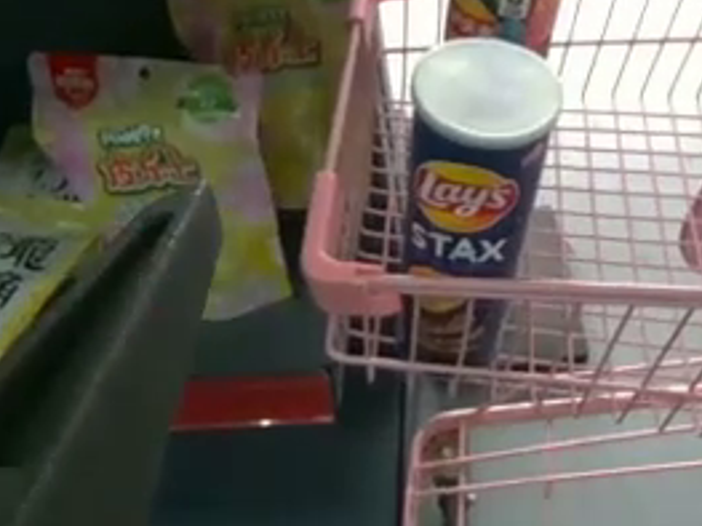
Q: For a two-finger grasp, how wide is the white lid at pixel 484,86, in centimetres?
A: 6.5
